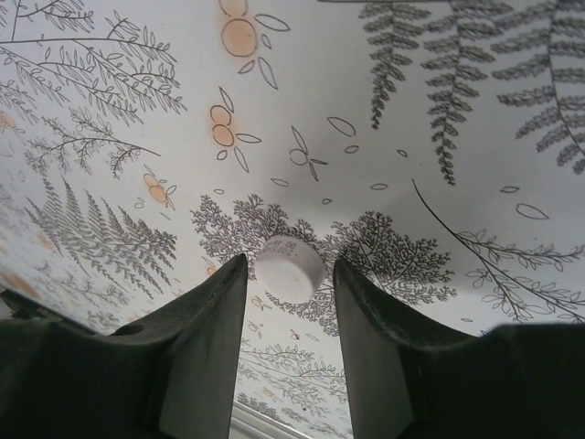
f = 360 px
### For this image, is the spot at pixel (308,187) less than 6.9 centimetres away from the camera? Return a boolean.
false

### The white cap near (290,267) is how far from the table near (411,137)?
7.3 centimetres

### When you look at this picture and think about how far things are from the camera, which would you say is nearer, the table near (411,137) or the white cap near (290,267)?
the table

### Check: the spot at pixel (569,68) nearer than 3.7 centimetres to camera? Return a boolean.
false

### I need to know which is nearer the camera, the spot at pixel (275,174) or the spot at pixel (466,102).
the spot at pixel (466,102)

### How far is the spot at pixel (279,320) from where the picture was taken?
19.8 centimetres

